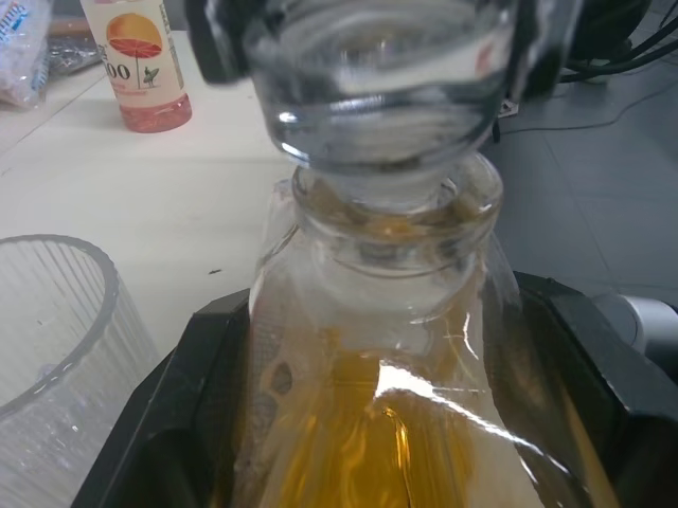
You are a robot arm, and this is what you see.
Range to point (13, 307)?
0.126 metres
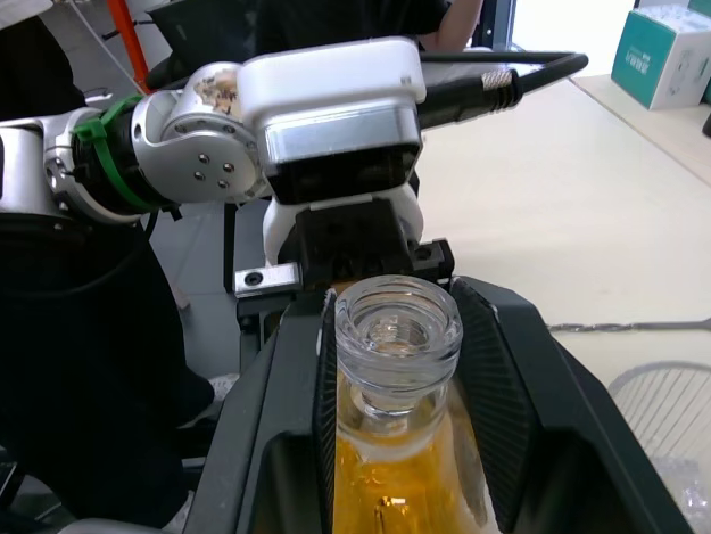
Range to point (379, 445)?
0.095 metres
